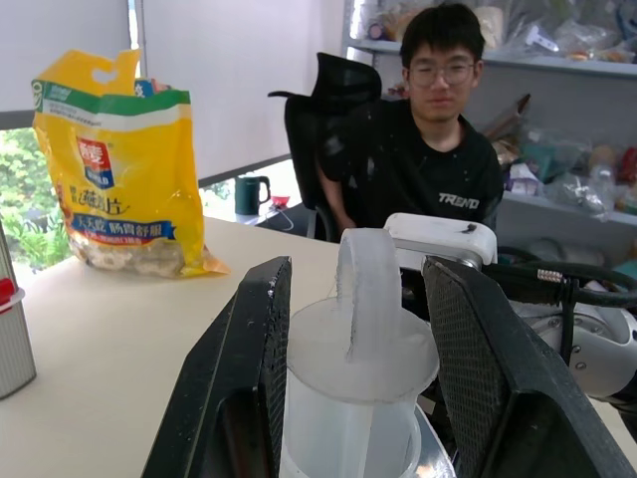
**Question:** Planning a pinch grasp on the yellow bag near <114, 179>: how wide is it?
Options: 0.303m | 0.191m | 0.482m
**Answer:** 0.191m

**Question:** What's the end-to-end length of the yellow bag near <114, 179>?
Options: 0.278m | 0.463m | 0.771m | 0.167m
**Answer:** 0.278m

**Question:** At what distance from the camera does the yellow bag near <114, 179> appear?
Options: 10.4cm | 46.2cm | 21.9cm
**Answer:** 46.2cm

